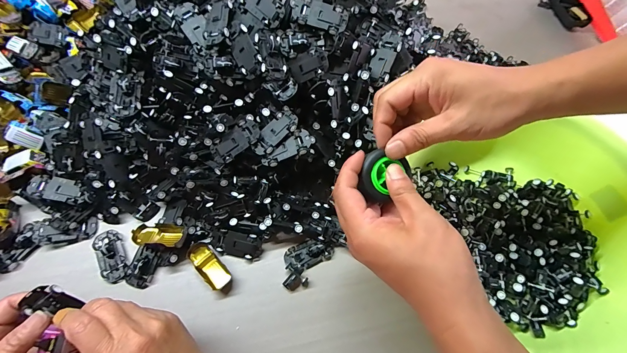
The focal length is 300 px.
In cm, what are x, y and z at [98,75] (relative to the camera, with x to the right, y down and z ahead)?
(-29.6, -13.9, 40.8)

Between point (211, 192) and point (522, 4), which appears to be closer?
point (211, 192)

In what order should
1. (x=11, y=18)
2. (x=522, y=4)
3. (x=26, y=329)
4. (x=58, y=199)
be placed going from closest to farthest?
(x=26, y=329) < (x=58, y=199) < (x=11, y=18) < (x=522, y=4)

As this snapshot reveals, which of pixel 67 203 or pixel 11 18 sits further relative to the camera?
pixel 11 18

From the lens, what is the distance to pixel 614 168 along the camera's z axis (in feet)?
1.210

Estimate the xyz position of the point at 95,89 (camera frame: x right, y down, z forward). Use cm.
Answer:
(-30.7, -12.3, 41.8)

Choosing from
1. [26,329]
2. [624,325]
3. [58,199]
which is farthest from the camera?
[58,199]

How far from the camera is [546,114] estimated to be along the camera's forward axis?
237 mm

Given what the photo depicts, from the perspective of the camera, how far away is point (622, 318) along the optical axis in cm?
31.7

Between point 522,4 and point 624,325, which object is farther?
point 522,4

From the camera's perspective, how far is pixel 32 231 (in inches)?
14.53

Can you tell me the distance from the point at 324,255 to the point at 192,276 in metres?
0.167

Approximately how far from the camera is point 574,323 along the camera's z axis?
34.1cm

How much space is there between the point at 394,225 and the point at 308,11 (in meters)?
0.273

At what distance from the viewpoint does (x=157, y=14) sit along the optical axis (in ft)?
1.198

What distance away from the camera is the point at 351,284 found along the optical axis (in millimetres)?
383

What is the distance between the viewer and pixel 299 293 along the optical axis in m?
0.369

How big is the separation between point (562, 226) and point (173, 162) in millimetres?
500

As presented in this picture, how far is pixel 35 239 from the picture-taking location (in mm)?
365

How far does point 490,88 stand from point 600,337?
1.021 feet

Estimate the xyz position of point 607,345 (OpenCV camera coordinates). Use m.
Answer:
(0.306, 0.176, 0.309)

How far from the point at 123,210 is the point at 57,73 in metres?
0.228

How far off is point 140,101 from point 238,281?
260mm
